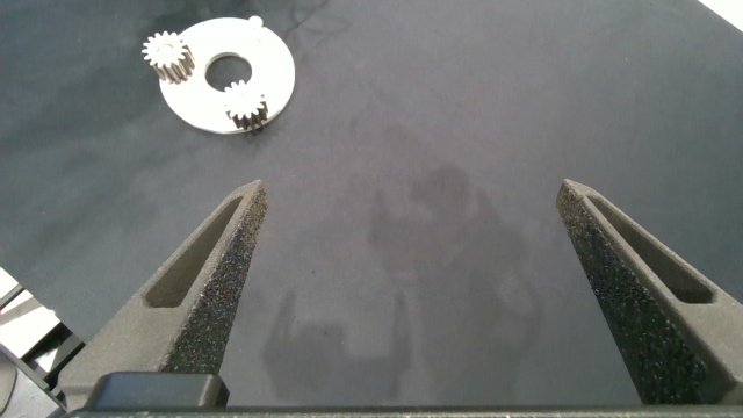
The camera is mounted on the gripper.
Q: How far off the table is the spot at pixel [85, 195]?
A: approx. 0.0 inches
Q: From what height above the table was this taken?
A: approx. 14.7 inches
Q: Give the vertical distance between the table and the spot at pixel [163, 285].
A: approx. 11.1 inches
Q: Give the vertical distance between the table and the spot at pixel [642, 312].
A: approx. 11.6 inches
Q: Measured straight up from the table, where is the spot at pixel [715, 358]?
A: approx. 12.2 inches
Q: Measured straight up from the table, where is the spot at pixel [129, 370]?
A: approx. 11.7 inches
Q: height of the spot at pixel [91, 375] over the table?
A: approx. 11.7 inches
